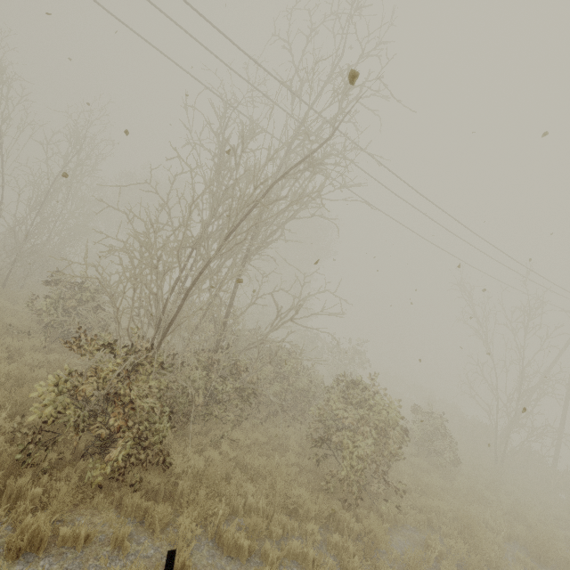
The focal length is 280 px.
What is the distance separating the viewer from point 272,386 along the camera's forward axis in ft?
35.4

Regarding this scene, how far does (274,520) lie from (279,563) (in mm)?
665

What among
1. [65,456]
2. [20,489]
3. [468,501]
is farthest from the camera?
[468,501]

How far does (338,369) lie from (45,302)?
699 inches

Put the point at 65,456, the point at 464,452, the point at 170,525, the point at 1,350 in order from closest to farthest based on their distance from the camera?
the point at 170,525 < the point at 65,456 < the point at 1,350 < the point at 464,452

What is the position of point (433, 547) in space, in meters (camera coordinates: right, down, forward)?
(3.49, 6.17, 6.71)

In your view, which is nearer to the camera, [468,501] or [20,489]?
[20,489]

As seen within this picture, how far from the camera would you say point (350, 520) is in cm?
638

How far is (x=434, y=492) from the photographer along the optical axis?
9.46 metres

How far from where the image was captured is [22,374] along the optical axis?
730cm

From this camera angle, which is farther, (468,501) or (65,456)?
(468,501)

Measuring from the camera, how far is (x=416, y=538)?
719 cm

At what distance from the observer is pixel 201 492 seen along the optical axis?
5.31m

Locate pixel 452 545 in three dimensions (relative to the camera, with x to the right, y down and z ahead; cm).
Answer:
(394, 612, 669)

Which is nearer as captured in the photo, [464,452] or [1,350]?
[1,350]

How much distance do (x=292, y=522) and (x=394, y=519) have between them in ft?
11.7

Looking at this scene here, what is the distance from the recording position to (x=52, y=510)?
4289 millimetres

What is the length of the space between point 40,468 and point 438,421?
14.6 m

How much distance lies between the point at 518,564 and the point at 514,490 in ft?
26.2

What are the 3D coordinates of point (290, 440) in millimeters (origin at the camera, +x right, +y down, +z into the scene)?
(189, 5078, 9312)

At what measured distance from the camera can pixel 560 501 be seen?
542 inches

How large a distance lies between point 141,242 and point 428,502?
10.7 meters

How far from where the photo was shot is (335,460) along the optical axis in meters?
9.23
